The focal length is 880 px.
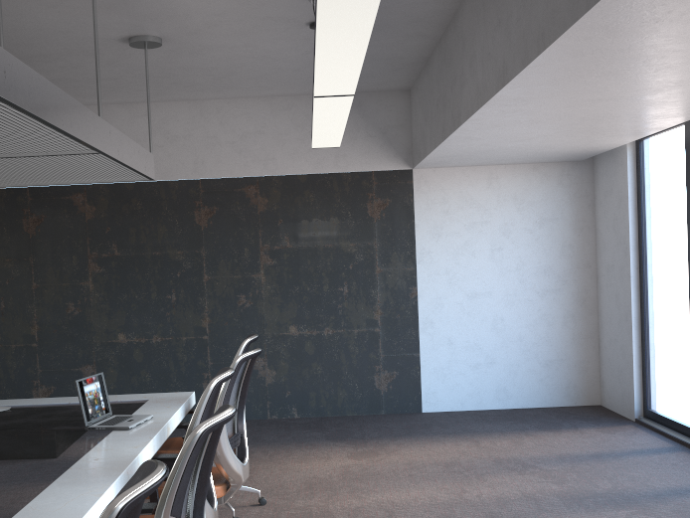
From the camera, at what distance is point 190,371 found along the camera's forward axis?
9127 mm

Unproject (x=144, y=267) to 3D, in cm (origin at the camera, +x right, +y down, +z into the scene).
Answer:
(-209, 9, 911)

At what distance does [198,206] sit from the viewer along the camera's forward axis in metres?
9.14

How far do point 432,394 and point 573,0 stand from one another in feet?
19.9

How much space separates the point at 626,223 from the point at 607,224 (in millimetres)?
521

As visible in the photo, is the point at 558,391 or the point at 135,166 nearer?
the point at 135,166

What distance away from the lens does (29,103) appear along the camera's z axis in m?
3.64

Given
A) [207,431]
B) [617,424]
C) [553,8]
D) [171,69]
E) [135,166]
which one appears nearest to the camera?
[207,431]

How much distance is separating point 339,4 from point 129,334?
6775 millimetres

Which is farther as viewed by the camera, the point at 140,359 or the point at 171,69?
the point at 140,359

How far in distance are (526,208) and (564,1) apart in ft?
18.3

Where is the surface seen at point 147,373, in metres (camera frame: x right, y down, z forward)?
(-2.07, 1.20, 9.11)

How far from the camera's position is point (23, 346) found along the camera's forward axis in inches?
356

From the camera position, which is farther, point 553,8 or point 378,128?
point 378,128

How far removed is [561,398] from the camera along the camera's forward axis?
9291 mm

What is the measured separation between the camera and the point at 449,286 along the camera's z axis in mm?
9252

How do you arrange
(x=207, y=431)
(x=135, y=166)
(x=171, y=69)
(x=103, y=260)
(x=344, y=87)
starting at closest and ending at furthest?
1. (x=207, y=431)
2. (x=344, y=87)
3. (x=135, y=166)
4. (x=171, y=69)
5. (x=103, y=260)

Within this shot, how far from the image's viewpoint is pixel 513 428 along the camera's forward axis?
8229 mm

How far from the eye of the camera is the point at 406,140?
30.3 feet

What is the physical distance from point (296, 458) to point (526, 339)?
10.4 ft

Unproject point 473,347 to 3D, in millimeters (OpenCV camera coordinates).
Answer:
(1341, 926, 9256)

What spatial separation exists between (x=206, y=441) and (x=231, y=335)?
625 cm

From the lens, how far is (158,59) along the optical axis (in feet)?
23.9
